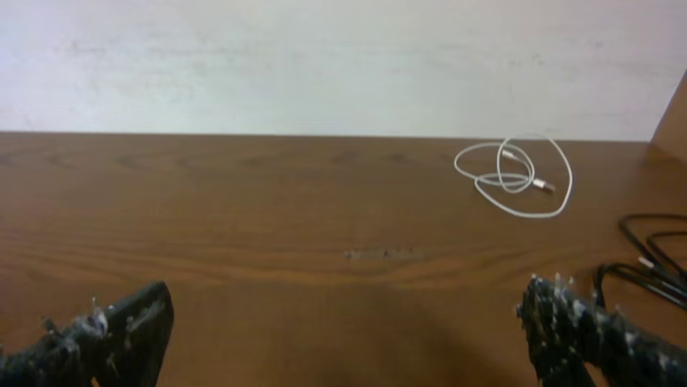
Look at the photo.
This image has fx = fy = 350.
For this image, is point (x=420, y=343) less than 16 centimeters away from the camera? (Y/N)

N.

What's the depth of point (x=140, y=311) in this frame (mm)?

81 millimeters.

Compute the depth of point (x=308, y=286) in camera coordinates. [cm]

32.3 centimeters.

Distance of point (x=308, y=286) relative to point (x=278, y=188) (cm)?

17.9 centimeters.

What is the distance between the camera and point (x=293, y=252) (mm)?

361 millimeters.

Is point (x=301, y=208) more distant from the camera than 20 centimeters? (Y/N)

Y.

